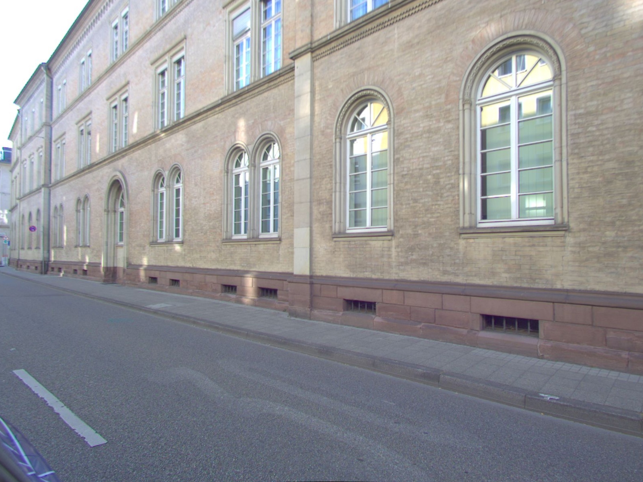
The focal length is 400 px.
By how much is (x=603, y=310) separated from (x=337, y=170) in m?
5.24

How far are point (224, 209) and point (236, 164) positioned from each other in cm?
138

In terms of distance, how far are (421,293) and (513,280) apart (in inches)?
59.2

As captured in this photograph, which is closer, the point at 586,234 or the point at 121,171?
the point at 586,234

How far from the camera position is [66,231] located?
981 inches

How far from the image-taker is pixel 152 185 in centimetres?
1587

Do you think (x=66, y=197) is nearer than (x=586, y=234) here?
No

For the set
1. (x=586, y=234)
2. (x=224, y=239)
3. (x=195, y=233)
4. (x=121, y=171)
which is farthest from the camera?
(x=121, y=171)

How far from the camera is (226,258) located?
11933 millimetres

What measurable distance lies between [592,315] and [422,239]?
2.71 m

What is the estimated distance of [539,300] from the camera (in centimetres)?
551

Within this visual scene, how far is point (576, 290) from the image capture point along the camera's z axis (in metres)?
5.23

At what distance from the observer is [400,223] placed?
722 centimetres

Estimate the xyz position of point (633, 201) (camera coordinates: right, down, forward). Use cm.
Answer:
(384, -46, 482)

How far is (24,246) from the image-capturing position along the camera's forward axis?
107 feet

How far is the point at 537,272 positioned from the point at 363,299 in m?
3.17

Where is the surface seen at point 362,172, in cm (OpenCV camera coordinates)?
(87, -142, 850)

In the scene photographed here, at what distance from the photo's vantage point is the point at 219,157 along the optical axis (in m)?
12.3

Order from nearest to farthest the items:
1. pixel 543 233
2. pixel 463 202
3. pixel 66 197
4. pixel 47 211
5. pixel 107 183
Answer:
pixel 543 233, pixel 463 202, pixel 107 183, pixel 66 197, pixel 47 211

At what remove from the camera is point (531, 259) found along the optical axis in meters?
5.64

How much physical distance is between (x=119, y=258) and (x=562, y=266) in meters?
19.2

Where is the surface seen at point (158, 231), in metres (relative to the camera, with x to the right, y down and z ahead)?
(-6.43, -0.38, 15.98)

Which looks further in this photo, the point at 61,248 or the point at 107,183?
the point at 61,248
